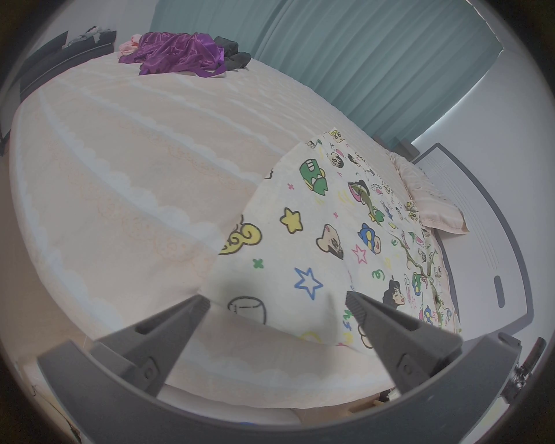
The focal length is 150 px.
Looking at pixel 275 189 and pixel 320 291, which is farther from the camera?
pixel 275 189

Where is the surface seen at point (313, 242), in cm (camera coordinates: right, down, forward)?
(3.2, 1.7, 12.5)

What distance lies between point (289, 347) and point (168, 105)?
295 mm

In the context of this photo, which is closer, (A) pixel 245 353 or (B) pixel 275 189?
(A) pixel 245 353

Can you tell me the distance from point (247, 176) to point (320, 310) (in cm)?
13.7

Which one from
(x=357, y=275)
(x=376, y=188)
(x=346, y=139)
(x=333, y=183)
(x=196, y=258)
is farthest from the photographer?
(x=346, y=139)

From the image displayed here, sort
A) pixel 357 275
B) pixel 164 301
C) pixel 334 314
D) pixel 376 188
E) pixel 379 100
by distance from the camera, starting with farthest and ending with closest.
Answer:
pixel 379 100 → pixel 376 188 → pixel 357 275 → pixel 334 314 → pixel 164 301

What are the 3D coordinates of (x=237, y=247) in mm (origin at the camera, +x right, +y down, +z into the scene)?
(-27, 17, 101)

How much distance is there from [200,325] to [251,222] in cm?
7.6

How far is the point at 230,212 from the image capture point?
0.116 m

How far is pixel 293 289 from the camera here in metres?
0.105

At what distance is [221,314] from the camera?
7.9cm

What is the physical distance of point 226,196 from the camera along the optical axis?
0.397 ft

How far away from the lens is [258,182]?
146 millimetres

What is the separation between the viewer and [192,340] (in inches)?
2.53

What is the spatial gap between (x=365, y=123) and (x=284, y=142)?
1.602 m

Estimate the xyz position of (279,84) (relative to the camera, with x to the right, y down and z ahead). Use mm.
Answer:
(12, -562, 478)

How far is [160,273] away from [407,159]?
5.910ft

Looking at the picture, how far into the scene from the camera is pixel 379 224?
0.749 feet

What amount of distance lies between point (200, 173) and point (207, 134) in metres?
0.064

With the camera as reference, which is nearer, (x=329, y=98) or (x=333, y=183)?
(x=333, y=183)

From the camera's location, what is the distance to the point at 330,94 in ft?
3.542

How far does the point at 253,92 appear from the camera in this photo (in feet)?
0.947
